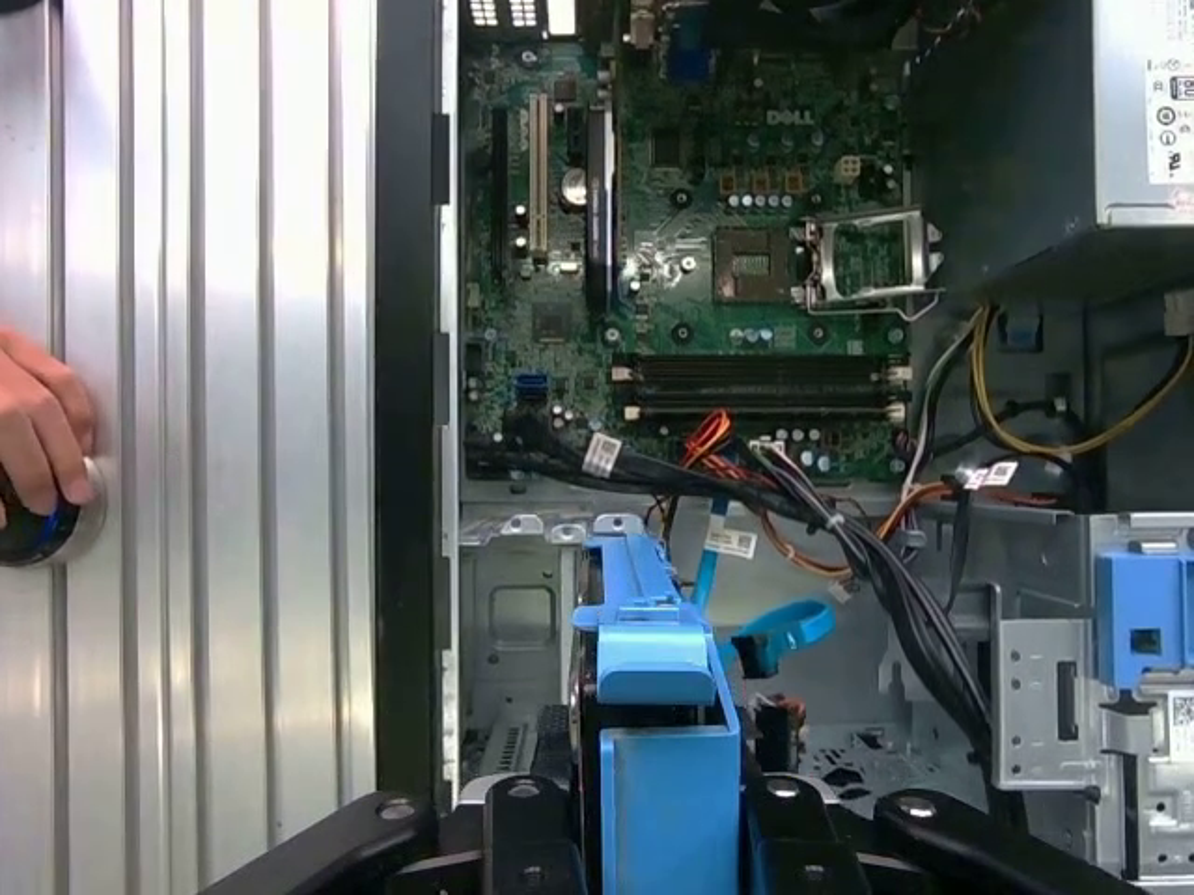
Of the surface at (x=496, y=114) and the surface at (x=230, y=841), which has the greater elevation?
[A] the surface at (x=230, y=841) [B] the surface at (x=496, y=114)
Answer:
[B] the surface at (x=496, y=114)
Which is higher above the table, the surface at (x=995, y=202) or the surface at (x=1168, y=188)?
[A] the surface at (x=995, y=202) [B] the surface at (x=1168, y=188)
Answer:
[B] the surface at (x=1168, y=188)
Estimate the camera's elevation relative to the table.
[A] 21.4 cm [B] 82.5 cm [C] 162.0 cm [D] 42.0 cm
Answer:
[D] 42.0 cm
